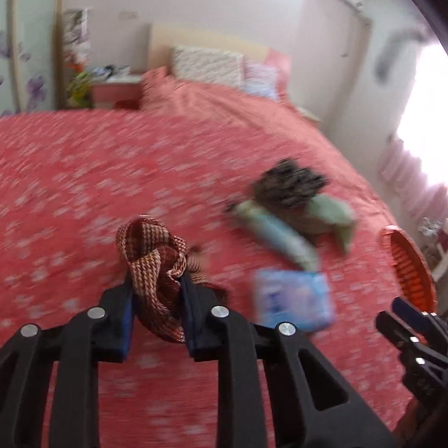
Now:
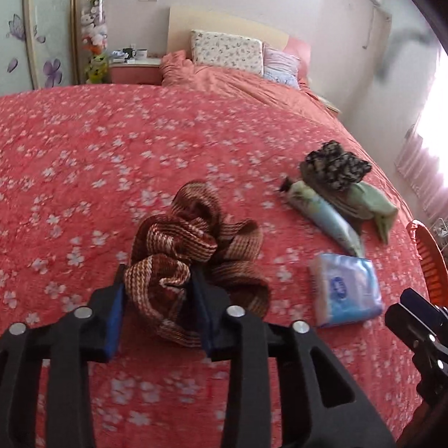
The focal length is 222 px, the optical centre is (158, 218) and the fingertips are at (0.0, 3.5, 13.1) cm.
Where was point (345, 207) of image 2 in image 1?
[299, 222]
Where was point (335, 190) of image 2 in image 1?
[287, 207]
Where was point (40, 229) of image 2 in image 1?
[13, 250]
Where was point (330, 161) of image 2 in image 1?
[280, 179]
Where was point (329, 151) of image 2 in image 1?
[280, 169]
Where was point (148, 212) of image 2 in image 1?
[100, 236]
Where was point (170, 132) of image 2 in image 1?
[129, 159]
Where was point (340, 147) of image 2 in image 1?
[296, 164]
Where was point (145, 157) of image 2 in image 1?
[103, 185]
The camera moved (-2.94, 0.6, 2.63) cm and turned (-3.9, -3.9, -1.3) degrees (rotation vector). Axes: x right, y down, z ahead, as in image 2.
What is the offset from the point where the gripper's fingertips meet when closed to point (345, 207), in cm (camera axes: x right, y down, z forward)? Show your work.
In image 1: (299, 222)
Lens distortion: too large to triangulate
Depth by eye ≈ 16.8 cm
Right of the camera ≈ 19.3 cm
Down from the camera ≈ -1.1 cm
Offset = (right, down, depth) - fingertips = (19.3, -1.1, 16.8) - (0.0, 3.5, 13.1) = (19.3, -4.6, 3.7) cm
Between the fingers? no
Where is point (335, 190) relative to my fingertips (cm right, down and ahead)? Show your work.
In image 1: (287, 207)
Lens distortion: too large to triangulate
Depth by eye ≈ 18.8 cm
Right of the camera ≈ 19.7 cm
Down from the camera ≈ -3.1 cm
Offset = (right, down, depth) - fingertips = (19.7, -3.1, 18.8) - (0.0, 3.5, 13.1) = (19.7, -6.6, 5.7) cm
Between the fingers? no
